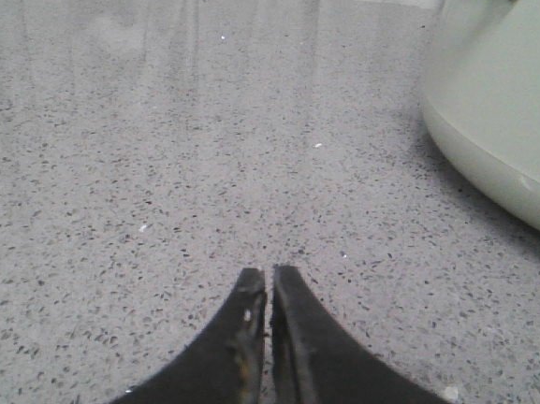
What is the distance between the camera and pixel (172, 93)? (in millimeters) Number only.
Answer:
318
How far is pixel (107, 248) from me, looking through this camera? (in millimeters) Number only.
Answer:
190
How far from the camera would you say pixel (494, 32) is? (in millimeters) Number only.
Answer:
191
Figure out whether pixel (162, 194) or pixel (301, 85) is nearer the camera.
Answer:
pixel (162, 194)
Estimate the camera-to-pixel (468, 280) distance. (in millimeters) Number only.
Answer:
193
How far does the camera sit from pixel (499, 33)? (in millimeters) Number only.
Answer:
189
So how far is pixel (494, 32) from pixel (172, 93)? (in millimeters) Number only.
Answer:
205
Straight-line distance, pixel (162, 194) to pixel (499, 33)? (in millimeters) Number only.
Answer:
163
